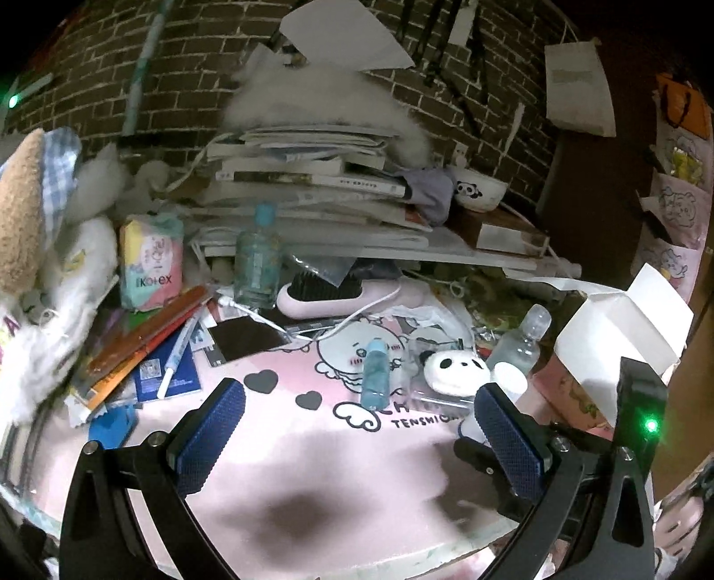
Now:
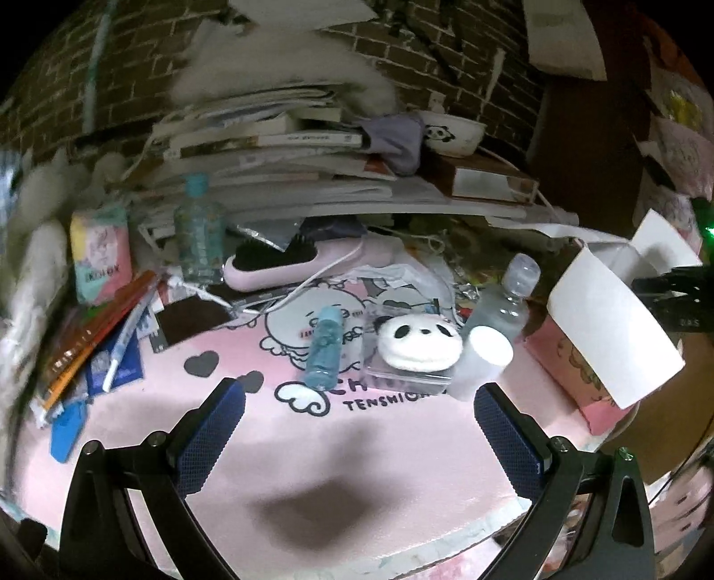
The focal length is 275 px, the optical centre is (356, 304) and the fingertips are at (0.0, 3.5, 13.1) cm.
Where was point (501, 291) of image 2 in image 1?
[519, 334]
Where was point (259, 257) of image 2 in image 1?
[312, 289]
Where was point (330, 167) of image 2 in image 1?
[377, 213]
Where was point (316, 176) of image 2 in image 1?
[364, 220]
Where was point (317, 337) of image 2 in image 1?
[368, 365]
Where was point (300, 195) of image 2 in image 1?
[351, 237]
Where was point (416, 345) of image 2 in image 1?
[456, 375]
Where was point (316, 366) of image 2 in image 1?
[369, 389]
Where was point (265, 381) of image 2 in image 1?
[323, 400]
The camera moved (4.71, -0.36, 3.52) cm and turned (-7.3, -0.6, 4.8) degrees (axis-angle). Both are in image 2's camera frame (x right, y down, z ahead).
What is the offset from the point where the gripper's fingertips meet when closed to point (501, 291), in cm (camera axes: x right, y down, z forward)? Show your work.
Same point in image 1: (519, 334)
Lens distortion: too large to triangulate
Depth ≈ 20.3 cm
Right of the camera ≈ 11.9 cm
Down from the camera ≈ -1.1 cm
From the fingertips = (right, down, depth) - fingertips = (11.9, -1.1, 20.3) - (0.0, 3.5, 13.1) = (11.9, -4.6, 7.2) cm
Would closing now pinch that exact spot? no
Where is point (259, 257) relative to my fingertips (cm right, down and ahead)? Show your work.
Same point in image 1: (312, 289)
Lens distortion: too large to triangulate
Depth ≈ 24.7 cm
Right of the camera ≈ -9.2 cm
Down from the camera ≈ -4.4 cm
From the fingertips = (right, down, depth) - fingertips = (-9.2, -4.4, 24.7) - (0.0, 3.5, 13.1) = (-9.2, -7.9, 11.6) cm
Would closing now pinch that exact spot? no
